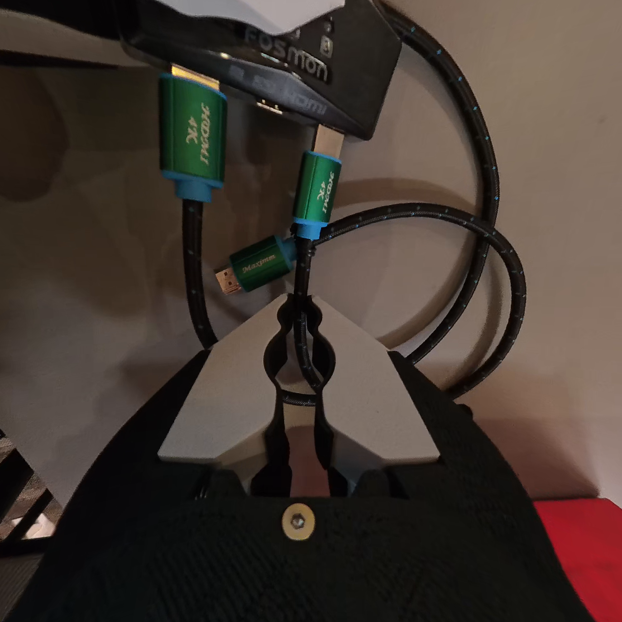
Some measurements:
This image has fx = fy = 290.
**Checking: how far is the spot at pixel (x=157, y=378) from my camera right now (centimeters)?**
~16.7 centimeters.

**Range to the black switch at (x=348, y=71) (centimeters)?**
~10.6 centimeters.

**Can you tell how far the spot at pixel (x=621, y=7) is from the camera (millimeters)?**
~135 millimeters.

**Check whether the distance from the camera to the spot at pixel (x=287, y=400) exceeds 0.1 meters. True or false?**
True.

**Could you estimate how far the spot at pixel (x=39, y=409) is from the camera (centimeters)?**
~16.4 centimeters.

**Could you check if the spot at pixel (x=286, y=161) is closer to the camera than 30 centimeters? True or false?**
True.

